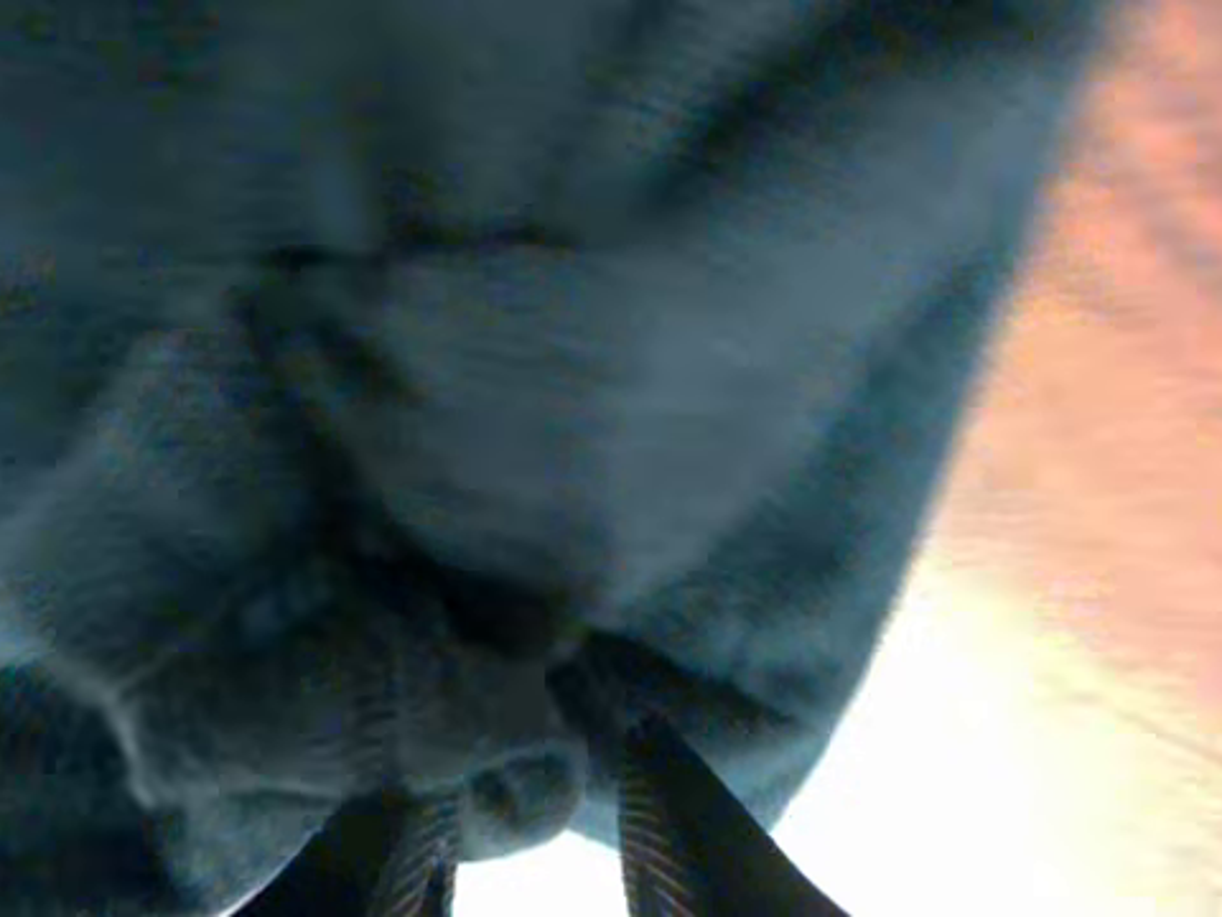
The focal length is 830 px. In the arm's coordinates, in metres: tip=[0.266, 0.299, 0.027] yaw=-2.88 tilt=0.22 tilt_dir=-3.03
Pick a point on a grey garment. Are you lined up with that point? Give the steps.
Grey garment: pixel (665, 207)
Where the gripper would land: (486, 581)
Offset right in the picture ≈ 0.024 m
Offset up in the picture ≈ 0.056 m
Picture right, in the arm's axes = (cos(yaw), sin(yaw)) = (cos(-2.88), sin(-2.88)) = (-0.966, -0.259)
Picture up, in the arm's axes = (-sin(yaw), cos(yaw)) = (0.259, -0.966)
Move = offset right × picture right + offset up × picture up = 0.024 × (-0.966, -0.259) + 0.056 × (0.259, -0.966) = (-0.009, -0.060) m
Goal = tip + move = (0.266, 0.299) + (-0.009, -0.060) = (0.257, 0.239) m
Length of the move = √((-0.009)² + (-0.060)²) = 0.061 m
Lined up (within 0.02 m)? 0.061 ≥ 0.02, so no
